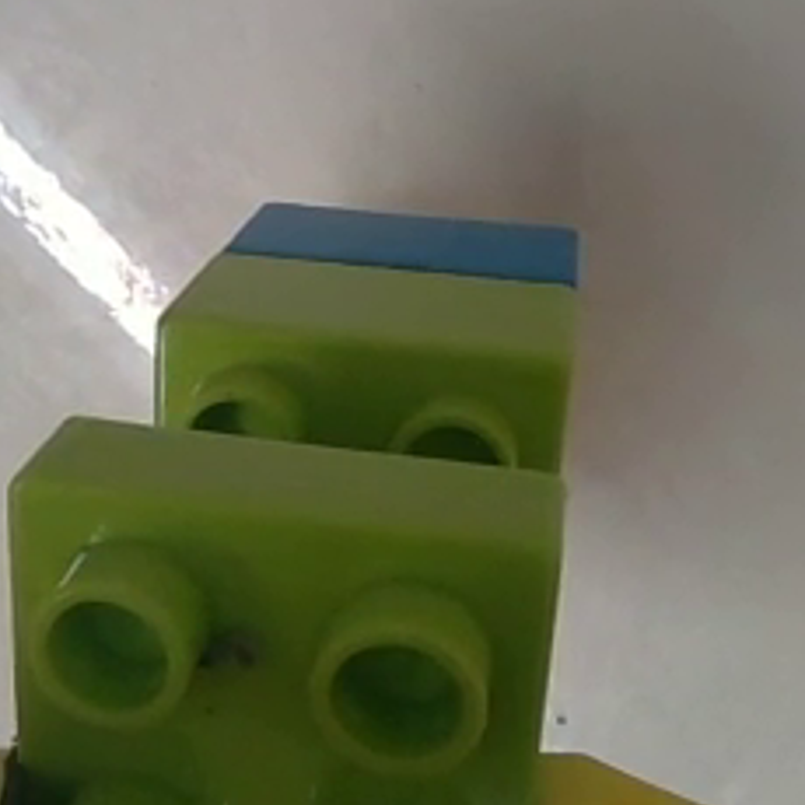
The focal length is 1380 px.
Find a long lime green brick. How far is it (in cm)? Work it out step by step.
Position in the image: (278, 642)
Edges: (29, 794), (533, 794)
Apparent size = 533 − 29 = 504 px
Physical size ≈ 3.1 cm
Depth = focal length × physical size / apparent size = 1380 × 3.1 / 504 = 8.5 cm
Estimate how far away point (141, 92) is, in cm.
18.0
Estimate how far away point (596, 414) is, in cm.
18.0
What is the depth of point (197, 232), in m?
0.18
